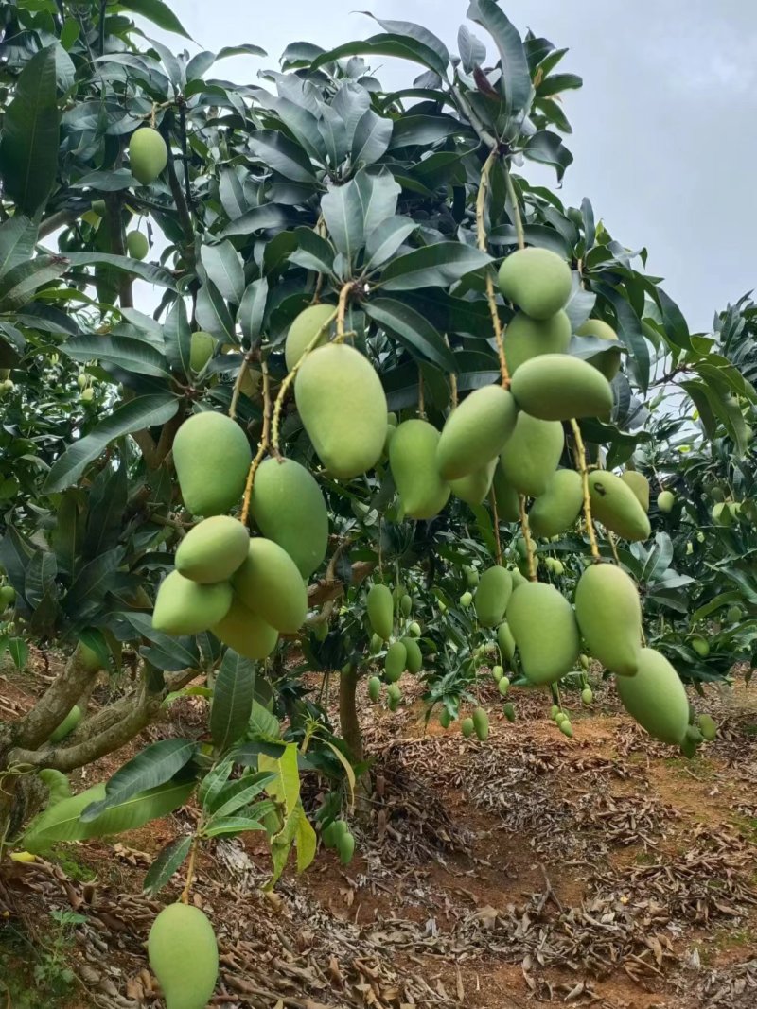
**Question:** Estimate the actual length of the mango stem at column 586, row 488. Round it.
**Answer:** Somewhere around 14 cm.

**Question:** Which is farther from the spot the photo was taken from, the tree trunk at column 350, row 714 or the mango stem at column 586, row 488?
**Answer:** The more distant is the tree trunk.

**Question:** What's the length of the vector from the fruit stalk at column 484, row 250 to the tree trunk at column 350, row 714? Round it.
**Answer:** 350 cm or so.

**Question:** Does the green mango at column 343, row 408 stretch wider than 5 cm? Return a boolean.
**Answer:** True

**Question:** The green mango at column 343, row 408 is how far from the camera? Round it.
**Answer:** About 96 cm.

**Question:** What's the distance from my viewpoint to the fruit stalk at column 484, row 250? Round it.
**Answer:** 110 cm or so.

